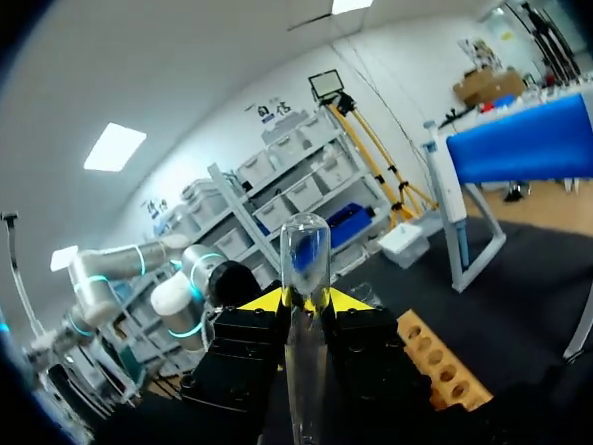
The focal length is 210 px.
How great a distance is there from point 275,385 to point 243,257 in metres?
1.59

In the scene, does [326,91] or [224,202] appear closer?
[326,91]

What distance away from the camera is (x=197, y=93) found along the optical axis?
1795 mm

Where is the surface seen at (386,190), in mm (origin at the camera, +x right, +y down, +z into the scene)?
(751, -265, 1640)

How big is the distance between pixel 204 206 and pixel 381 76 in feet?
8.65

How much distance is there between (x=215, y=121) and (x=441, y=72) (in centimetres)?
335.1

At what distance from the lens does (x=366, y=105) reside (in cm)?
216.3

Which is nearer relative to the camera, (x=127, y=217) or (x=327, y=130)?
(x=327, y=130)

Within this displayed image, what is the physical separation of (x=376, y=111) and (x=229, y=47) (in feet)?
5.96

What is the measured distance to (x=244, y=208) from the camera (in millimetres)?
1849

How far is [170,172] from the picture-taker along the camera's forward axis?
2404 millimetres

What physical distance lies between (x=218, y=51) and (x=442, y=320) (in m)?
2.31

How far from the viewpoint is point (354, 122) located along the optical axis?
2.16 meters

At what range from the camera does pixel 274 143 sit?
1773 mm

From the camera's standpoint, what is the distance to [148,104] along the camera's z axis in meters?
1.43

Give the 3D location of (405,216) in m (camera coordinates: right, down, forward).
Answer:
(0.945, -0.046, 1.665)

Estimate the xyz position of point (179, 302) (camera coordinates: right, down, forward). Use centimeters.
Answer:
(-23.5, 16.1, 35.4)

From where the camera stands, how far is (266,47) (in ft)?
5.53

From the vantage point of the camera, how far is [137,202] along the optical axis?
8.184ft

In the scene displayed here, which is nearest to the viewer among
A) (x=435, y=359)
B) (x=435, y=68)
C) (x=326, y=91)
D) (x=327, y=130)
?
(x=435, y=359)

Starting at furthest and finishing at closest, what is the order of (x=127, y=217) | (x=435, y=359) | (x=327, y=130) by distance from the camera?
(x=127, y=217)
(x=327, y=130)
(x=435, y=359)

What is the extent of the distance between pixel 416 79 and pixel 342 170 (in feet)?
6.54

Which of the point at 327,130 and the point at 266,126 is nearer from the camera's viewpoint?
the point at 327,130
